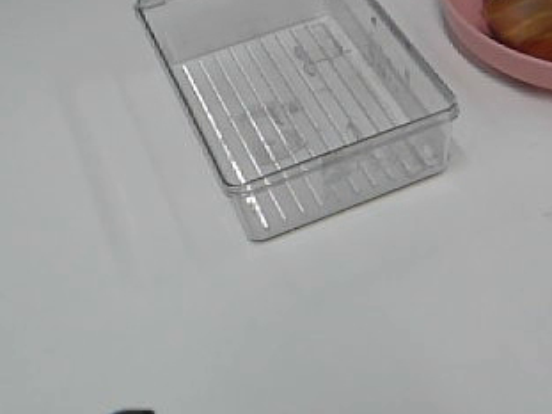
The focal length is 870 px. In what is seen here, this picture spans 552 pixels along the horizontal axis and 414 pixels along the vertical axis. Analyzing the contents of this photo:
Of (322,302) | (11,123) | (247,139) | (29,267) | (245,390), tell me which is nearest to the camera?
(245,390)

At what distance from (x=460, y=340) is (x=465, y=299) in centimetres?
2.5

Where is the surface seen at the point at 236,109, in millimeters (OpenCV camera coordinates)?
(-24, -61, 558)

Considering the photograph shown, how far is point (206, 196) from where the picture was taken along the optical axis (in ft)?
1.673

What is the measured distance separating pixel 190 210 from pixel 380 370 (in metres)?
0.153

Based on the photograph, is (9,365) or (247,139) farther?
(247,139)

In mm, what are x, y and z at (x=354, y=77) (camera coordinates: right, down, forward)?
(50, -83, 563)

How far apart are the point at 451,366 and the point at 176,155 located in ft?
0.720

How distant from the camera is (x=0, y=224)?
1.697 ft

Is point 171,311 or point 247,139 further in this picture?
point 247,139

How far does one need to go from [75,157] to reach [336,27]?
192 millimetres

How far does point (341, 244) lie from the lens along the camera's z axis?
0.470 m

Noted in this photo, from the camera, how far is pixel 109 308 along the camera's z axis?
464mm

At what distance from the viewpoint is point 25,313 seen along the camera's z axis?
1.545 feet

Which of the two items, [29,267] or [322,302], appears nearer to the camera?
[322,302]

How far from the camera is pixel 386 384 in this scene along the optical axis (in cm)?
40.7

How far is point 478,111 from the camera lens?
526mm

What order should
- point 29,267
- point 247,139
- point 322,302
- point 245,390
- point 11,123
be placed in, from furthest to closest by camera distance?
point 11,123
point 247,139
point 29,267
point 322,302
point 245,390

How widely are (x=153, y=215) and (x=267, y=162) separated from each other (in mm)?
72

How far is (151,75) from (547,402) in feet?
1.108

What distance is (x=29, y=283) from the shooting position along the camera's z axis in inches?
19.09

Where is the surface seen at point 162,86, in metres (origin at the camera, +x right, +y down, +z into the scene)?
(-0.072, -0.078, 0.583)

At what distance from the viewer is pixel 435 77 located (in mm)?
478
